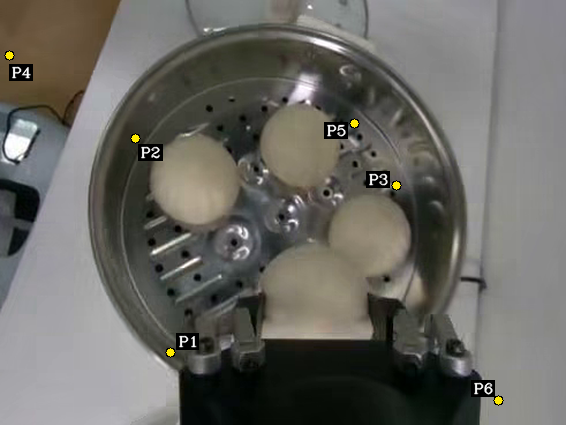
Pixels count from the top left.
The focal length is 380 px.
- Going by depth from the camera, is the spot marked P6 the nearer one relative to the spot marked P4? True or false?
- true
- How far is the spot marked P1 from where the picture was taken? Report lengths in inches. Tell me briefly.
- Maybe 10.4 in.
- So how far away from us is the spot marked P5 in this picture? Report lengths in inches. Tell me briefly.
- 14.8 in from the camera.
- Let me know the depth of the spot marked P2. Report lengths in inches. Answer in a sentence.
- It's 12.6 in away.
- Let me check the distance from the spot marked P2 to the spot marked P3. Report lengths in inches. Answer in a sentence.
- The distance is about 9.5 in.
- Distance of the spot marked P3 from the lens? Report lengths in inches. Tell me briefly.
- Close to 14.4 in.
